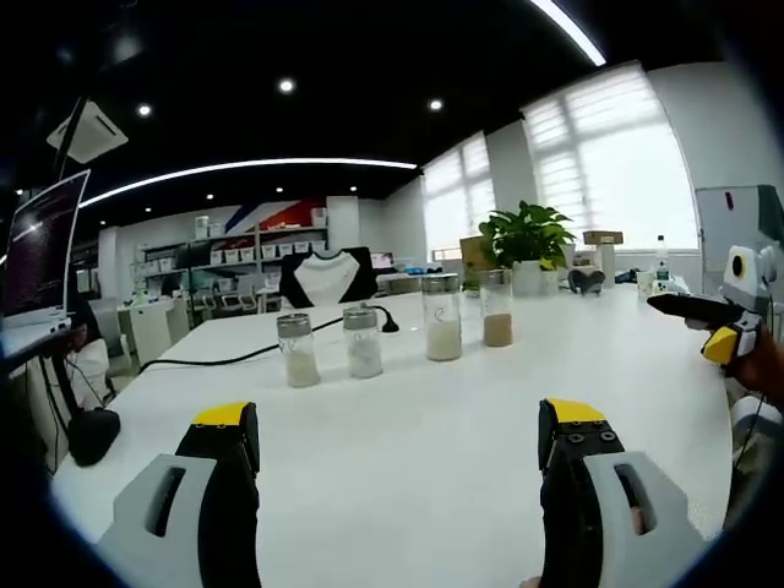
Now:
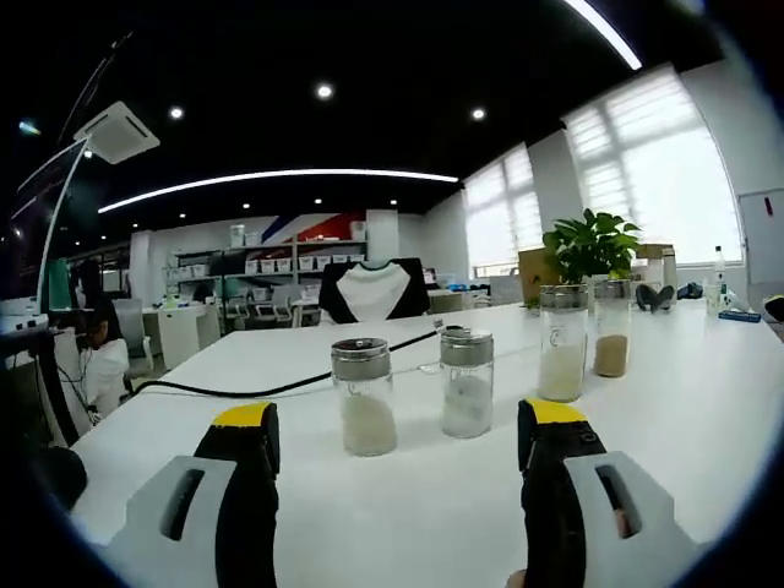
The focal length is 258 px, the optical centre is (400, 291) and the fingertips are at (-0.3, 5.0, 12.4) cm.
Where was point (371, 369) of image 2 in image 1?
[300, 330]
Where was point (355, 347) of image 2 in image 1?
[291, 318]
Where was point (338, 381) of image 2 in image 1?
[280, 340]
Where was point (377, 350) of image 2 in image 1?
[303, 319]
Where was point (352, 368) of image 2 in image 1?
[288, 330]
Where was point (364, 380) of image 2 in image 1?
[295, 337]
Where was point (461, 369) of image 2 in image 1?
[355, 332]
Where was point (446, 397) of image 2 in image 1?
[351, 352]
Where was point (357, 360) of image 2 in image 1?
[291, 326]
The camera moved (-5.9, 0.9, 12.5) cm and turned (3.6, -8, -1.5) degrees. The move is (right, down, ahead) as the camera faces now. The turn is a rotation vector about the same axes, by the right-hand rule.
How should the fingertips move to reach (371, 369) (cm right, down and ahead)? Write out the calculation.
In image 1: (300, 330)
Lens distortion: too large to triangulate
Depth by eye ≈ 16.9 cm
Right of the camera ≈ -1.9 cm
Down from the camera ≈ 5.3 cm
Offset = (right, down, depth) − fingertips = (-1.9, 5.3, 16.9) − (-0.3, 5.0, 12.4) = (-1.6, 0.3, 4.5) cm
Would the fingertips close on that exact spot? no
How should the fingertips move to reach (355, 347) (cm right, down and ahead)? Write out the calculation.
In image 1: (291, 318)
Lens distortion: too large to triangulate
Depth by eye ≈ 18.2 cm
Right of the camera = (x − centre x) × depth ÷ focal length = (355 − 400) × 18.2 ÷ 258 = -3.2 cm
Down from the camera = (y − centre y) × depth ÷ focal length = (347 − 291) × 18.2 ÷ 258 = 4.0 cm
Offset = (right, down, depth) − fingertips = (-3.2, 4.0, 18.2) − (-0.3, 5.0, 12.4) = (-2.9, -1.0, 5.8) cm
Would the fingertips close on that exact spot? no
